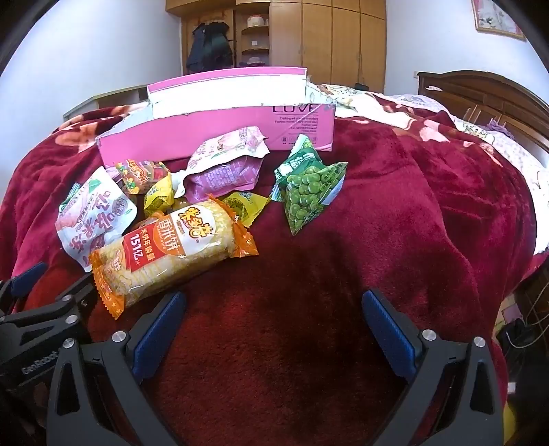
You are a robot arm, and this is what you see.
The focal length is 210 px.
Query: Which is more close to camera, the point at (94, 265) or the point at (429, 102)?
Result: The point at (94, 265) is nearer the lens.
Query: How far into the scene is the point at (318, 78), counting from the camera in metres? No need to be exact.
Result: It's 2.21 metres away.
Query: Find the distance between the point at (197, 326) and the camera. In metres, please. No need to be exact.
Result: Estimated at 0.09 metres.
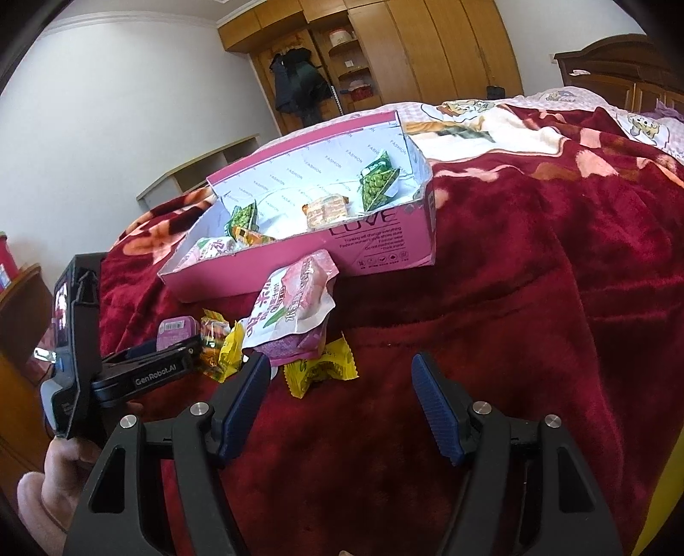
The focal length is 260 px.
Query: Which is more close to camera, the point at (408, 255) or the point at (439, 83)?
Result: The point at (408, 255) is nearer the lens.
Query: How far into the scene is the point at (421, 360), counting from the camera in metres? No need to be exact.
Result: It's 0.10 metres away.
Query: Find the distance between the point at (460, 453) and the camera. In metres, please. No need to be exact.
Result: Estimated at 0.06 metres.
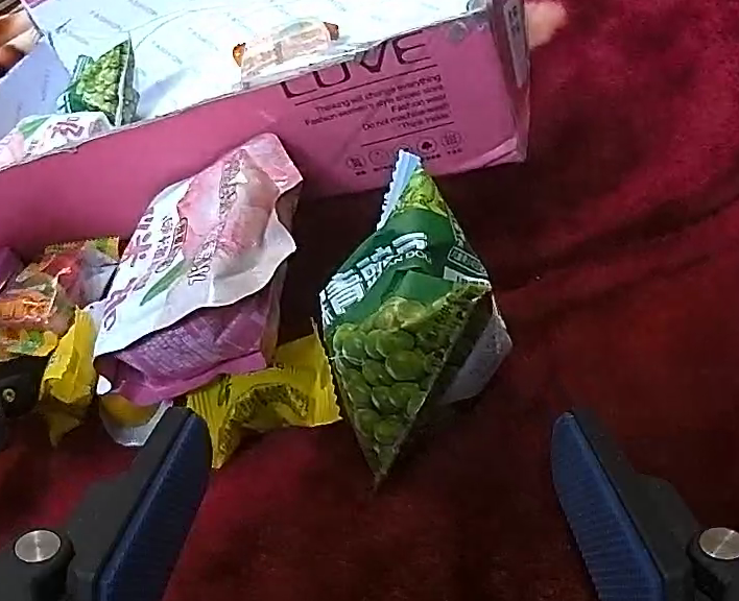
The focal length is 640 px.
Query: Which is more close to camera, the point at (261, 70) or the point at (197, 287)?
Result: The point at (197, 287) is nearer the lens.
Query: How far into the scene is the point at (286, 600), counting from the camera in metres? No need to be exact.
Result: It's 0.13 metres away.
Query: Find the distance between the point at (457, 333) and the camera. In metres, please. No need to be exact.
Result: Estimated at 0.13 metres.
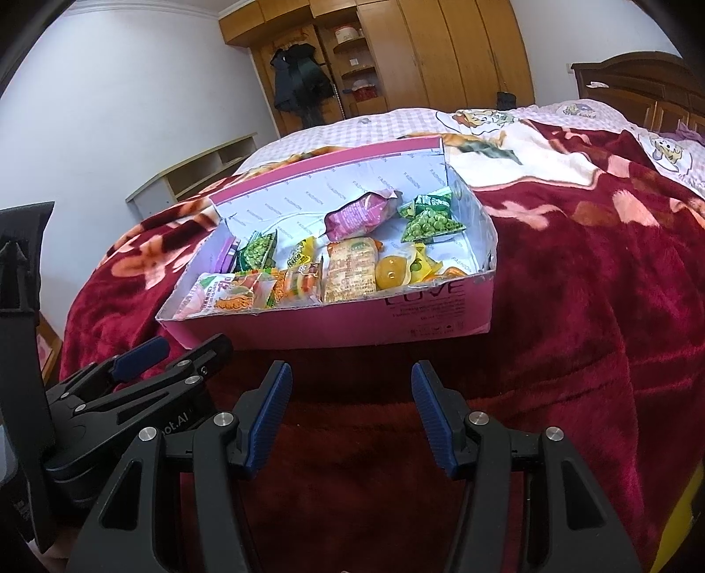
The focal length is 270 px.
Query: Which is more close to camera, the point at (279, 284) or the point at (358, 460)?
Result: The point at (358, 460) is nearer the lens.
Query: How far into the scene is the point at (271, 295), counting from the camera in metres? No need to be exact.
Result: It's 0.21 metres away.
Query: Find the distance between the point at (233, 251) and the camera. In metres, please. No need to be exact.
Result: Estimated at 0.25 metres.
